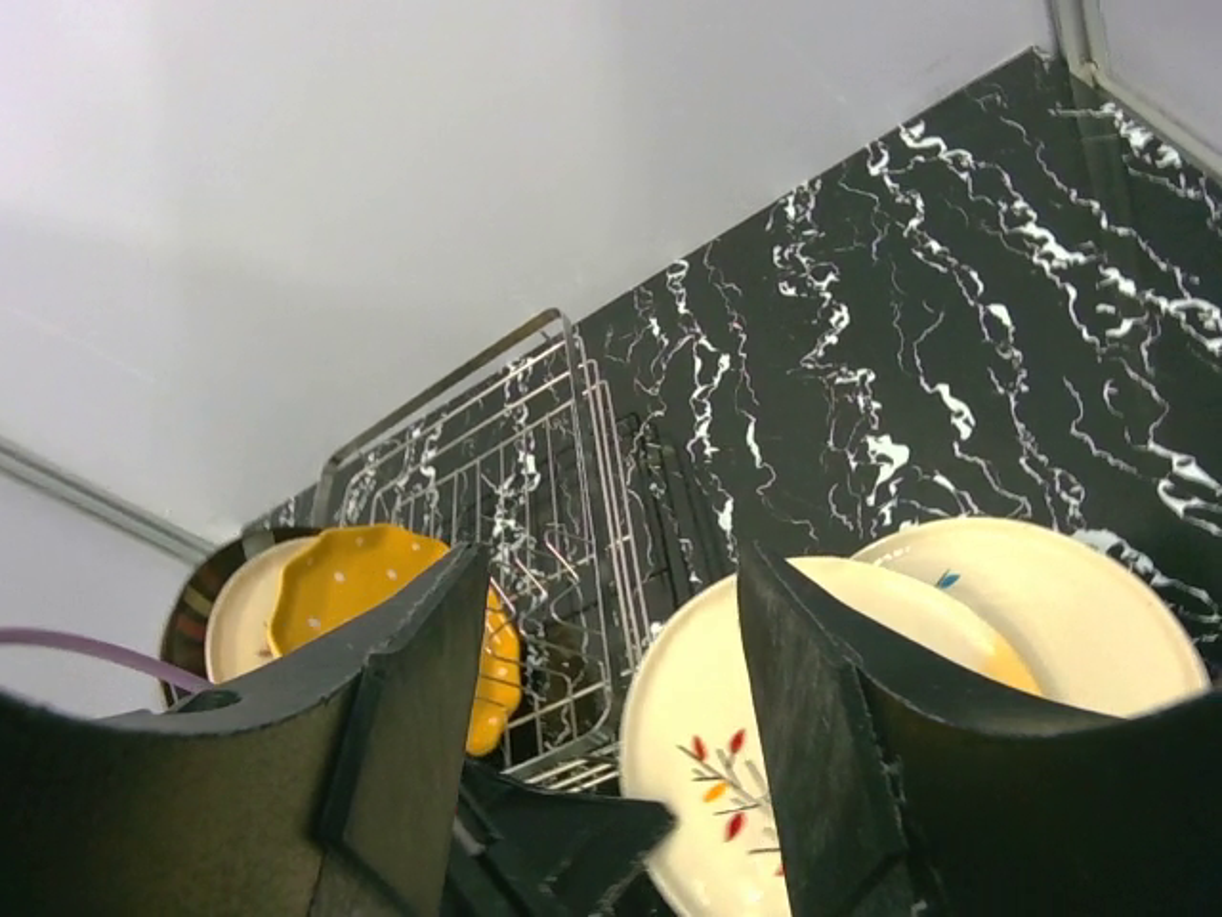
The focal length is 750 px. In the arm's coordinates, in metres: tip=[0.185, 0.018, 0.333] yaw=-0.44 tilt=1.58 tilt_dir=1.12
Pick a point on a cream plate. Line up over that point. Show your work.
Cream plate: at (235, 640)
Going straight down, the gripper lands at: (998, 872)
Error right in the picture ≈ -0.399 m
Error up in the picture ≈ 0.157 m
Picture right, in the arm's axes = (cos(yaw), sin(yaw)) = (cos(-0.44), sin(-0.44)) = (0.905, -0.426)
Picture up, in the arm's axes = (-sin(yaw), cos(yaw)) = (0.426, 0.905)
Move = error right × picture right + error up × picture up = -0.399 × (0.905, -0.426) + 0.157 × (0.426, 0.905) = (-0.294, 0.312) m
Goal = tip + move = (0.185, 0.018) + (-0.294, 0.312) = (-0.109, 0.330) m
Distance to move = √((-0.294)² + 0.312²) = 0.429 m
Lined up before the move (within 0.02 m)? 0.429 ≥ 0.02, so no
